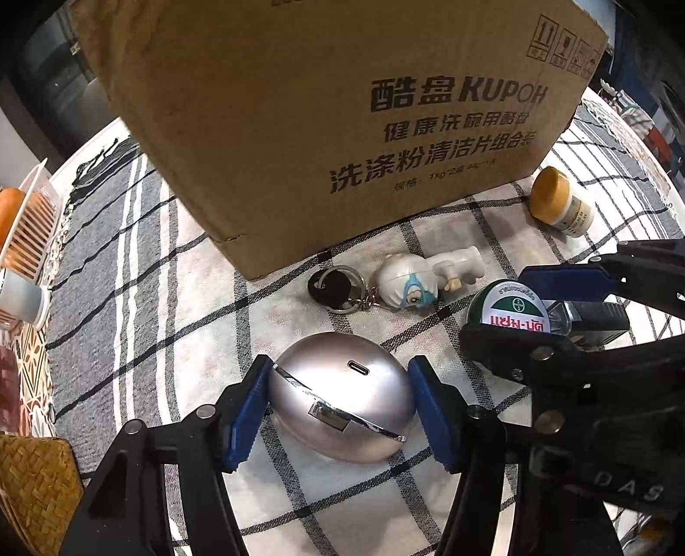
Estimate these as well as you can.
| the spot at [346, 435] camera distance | 8.5cm |
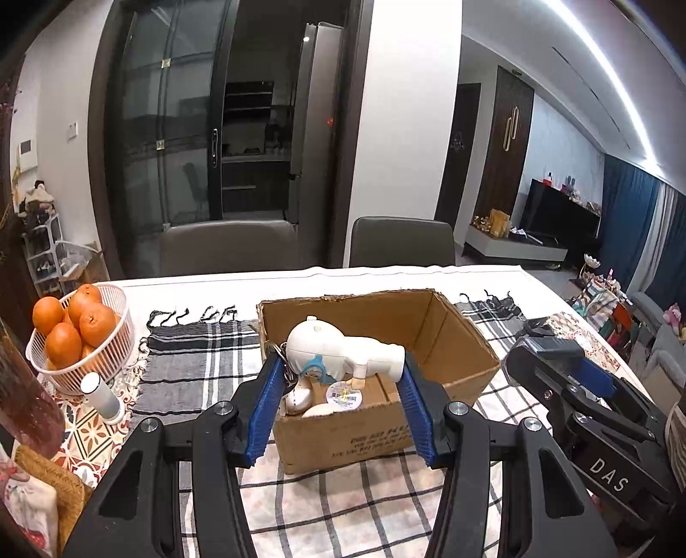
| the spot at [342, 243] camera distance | 157.8cm |
